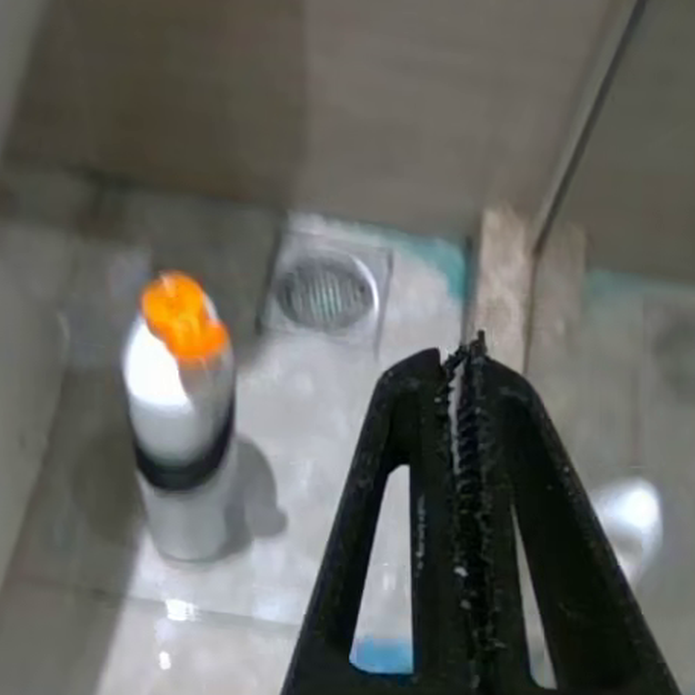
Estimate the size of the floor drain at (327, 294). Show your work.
Actual span ~ 8.4 cm
Opposite edges: (273, 294), (374, 294)
Span in the image = 374 - 273 = 101 px
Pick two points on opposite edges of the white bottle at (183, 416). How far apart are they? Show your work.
Actual span ~ 5.5 cm
Opposite edges: (131, 416), (232, 416)
Span in the image = 232 - 131 = 101 px
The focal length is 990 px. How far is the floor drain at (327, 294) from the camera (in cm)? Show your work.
Depth = focal length * actual span / span in the image = 990 * 8.4 / 101 = 82.3 cm
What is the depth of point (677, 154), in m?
0.692
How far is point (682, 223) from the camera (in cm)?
76.2
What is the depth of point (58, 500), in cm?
71.7
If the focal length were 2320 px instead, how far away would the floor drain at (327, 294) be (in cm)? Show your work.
Depth = focal length * actual span / span in the image = 2320 * 8.4 / 101 = 193.0 cm
